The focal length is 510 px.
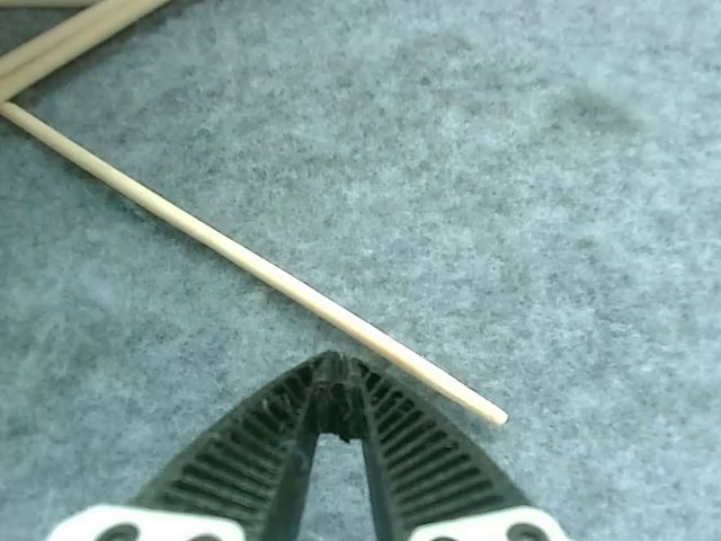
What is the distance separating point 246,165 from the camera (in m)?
0.167

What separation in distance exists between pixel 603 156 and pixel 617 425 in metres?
0.082

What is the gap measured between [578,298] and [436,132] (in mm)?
69

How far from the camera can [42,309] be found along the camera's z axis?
157mm

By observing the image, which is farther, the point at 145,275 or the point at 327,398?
the point at 145,275

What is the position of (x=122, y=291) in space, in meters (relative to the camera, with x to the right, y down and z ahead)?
(-0.078, 0.006, 0.158)

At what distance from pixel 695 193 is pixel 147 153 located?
0.578ft

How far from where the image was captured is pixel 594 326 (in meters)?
0.149

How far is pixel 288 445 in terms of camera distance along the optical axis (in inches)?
3.60

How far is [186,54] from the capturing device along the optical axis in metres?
0.180

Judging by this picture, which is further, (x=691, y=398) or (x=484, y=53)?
(x=484, y=53)

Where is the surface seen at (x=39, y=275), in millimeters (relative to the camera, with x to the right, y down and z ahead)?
(-105, 1, 160)

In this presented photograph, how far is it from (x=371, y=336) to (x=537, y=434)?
54 mm

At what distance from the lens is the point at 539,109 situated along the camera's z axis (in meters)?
0.168

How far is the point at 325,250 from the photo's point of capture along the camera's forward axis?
0.520 feet

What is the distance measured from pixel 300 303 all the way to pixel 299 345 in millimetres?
13

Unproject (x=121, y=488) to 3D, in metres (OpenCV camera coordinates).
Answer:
(-0.071, 0.061, 0.143)

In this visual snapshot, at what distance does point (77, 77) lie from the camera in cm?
18.0

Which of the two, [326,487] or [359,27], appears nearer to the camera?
[326,487]

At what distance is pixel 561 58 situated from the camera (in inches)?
6.80

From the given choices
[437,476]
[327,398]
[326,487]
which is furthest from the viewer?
[326,487]

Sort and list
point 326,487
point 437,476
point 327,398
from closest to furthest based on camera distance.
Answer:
point 437,476 < point 327,398 < point 326,487
